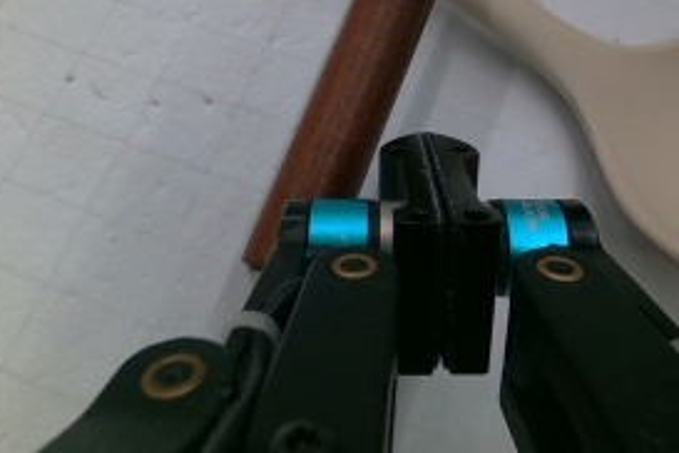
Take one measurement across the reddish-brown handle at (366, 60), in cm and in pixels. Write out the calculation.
Real span ≈ 1.6 cm
Edge pixels: (334, 47), (403, 76)
Apparent span = √((403 - 334)² + (76 - 47)²) = 75 px
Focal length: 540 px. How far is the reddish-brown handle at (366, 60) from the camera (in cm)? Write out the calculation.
Depth = focal length · real span / apparent span = 540 · 1.6 / 75 = 11.5 cm
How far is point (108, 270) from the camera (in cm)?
13.0
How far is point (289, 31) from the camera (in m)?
0.156
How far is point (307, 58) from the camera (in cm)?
15.3
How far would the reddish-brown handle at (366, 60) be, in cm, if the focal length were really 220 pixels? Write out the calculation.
Depth = focal length · real span / apparent span = 220 · 1.6 / 75 = 4.7 cm
